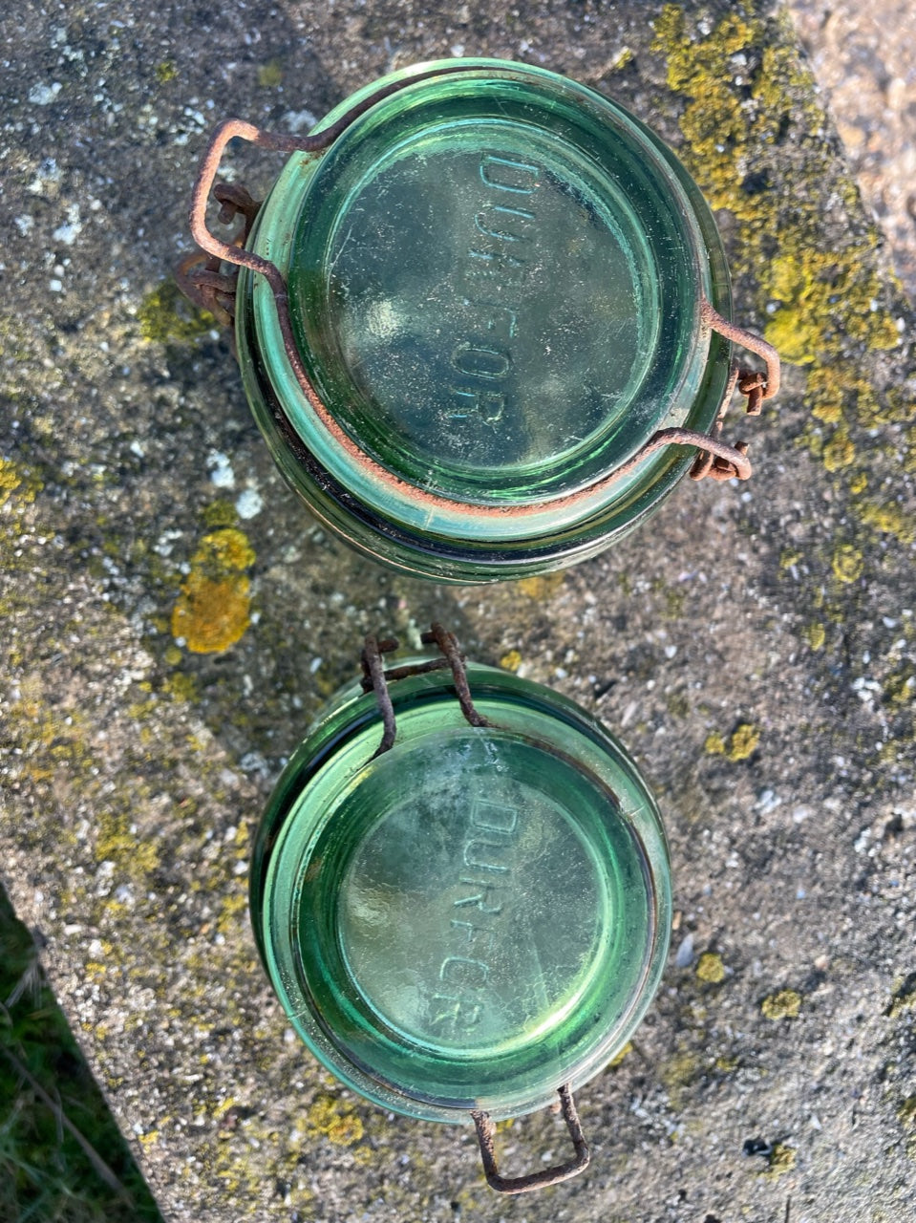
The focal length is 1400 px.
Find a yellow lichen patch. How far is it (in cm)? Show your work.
Position in the image: (215, 593)
Edges: (199, 654), (232, 528)
Span in the image = √((232 − 199)² + (654 − 528)²) = 130 px
True span ≈ 3.6 cm
Depth = focal length × true span ÷ span in the image = 1400 × 3.6 ÷ 130 = 38.8 cm
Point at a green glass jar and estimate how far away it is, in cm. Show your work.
Position in the image: (480, 319)
Edges: (324, 118), (637, 520)
Span in the image = √((637 − 324)² + (520 − 118)²) = 509 px
True span ≈ 10.7 cm
Depth = focal length × true span ÷ span in the image = 1400 × 10.7 ÷ 509 = 29.4 cm
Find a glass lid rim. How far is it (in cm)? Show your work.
Position in the image: (531, 507)
Edges: (450, 533), (585, 86)
Span in the image = √((585 − 450)² + (533 − 86)²) = 467 px
True span ≈ 9.9 cm
Depth = focal length × true span ÷ span in the image = 1400 × 9.9 ÷ 467 = 29.7 cm
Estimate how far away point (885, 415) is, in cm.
41.2
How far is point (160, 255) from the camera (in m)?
0.390
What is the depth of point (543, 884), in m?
0.315
